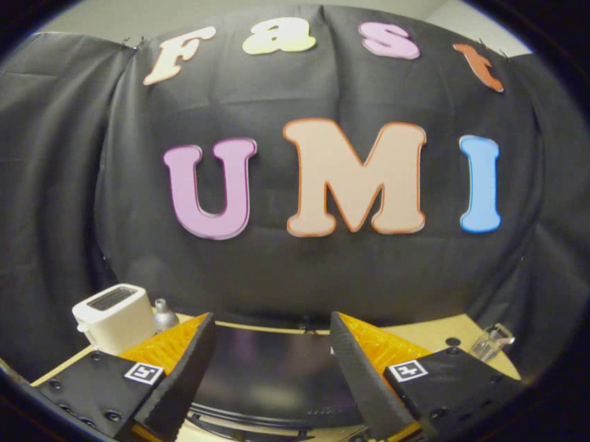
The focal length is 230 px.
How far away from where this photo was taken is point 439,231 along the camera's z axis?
539 mm

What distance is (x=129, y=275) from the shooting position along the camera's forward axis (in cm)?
66.5

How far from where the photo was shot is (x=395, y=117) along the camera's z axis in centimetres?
49.6

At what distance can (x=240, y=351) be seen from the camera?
1.465 feet

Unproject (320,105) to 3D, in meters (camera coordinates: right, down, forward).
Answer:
(0.071, -0.336, 0.511)

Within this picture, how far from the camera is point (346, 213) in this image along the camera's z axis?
0.552 m

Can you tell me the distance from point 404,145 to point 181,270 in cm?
76.0

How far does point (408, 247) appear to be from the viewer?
0.556 meters

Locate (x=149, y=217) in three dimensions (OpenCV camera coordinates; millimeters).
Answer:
(-460, -17, 621)

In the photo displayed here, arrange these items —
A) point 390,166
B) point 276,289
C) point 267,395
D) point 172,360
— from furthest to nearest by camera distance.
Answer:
1. point 276,289
2. point 390,166
3. point 267,395
4. point 172,360

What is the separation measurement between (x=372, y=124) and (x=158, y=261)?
787 millimetres

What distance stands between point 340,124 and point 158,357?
58.7cm

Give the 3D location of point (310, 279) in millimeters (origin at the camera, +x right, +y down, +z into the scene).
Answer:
(43, 183, 603)

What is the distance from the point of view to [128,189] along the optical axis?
0.608 m

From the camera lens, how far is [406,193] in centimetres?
52.8

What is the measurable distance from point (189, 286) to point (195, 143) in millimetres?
507

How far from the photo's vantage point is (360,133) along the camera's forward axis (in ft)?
1.682

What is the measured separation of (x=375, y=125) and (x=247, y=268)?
0.556m

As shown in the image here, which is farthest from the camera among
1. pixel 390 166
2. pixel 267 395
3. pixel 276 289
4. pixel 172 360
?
pixel 276 289

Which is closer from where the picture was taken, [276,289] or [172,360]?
[172,360]

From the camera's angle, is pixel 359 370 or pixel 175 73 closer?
pixel 359 370

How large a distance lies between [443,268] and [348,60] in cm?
73.8

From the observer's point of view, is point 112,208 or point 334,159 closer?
point 334,159
